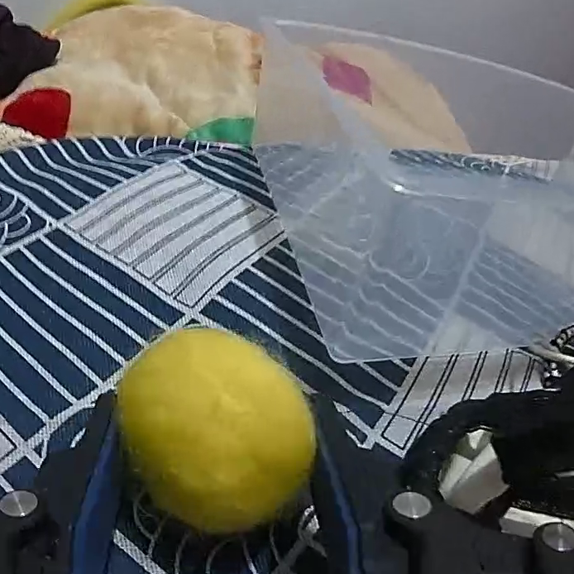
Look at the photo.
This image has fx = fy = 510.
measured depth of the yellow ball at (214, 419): 9.4 centimetres.
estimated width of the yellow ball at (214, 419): 3.9 centimetres.
